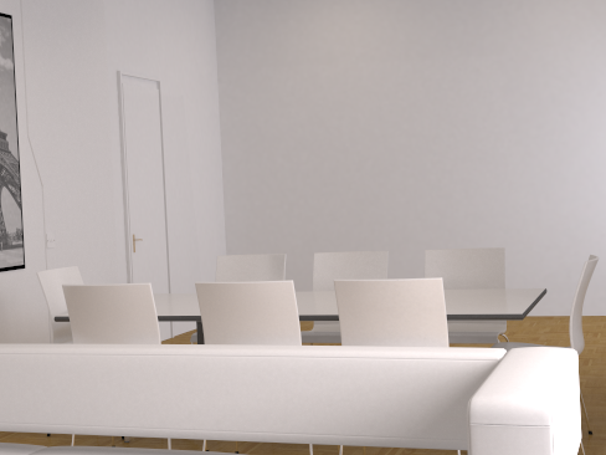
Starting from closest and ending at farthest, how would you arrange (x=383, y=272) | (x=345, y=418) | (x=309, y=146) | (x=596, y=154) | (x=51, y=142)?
(x=345, y=418)
(x=383, y=272)
(x=51, y=142)
(x=596, y=154)
(x=309, y=146)

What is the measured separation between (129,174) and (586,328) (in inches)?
166

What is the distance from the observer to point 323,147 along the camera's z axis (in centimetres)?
1152

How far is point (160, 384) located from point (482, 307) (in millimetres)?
2426

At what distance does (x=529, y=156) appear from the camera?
1093cm

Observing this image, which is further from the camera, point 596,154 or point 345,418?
point 596,154

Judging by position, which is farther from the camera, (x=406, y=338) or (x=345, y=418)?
(x=406, y=338)

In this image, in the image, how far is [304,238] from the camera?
1162cm

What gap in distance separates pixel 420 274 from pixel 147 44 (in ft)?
11.8

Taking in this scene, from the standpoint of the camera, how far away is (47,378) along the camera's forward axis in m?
3.44

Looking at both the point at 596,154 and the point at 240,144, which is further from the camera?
the point at 240,144

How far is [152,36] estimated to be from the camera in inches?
403

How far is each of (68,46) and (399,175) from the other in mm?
4142

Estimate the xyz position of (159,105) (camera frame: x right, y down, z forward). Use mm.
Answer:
(-1353, -1156, 10308)

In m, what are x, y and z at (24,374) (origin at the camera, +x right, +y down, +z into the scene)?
(-0.89, 0.47, 3.46)

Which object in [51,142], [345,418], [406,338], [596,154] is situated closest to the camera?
[345,418]

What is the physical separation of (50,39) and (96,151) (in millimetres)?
1047

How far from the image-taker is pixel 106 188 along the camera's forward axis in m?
8.87

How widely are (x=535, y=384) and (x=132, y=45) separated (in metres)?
7.80

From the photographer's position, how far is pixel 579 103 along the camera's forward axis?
1077 centimetres

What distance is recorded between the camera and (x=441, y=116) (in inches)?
439

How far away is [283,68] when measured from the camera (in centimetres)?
1161

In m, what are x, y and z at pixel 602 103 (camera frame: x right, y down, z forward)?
(2.82, -1.17, 10.72)
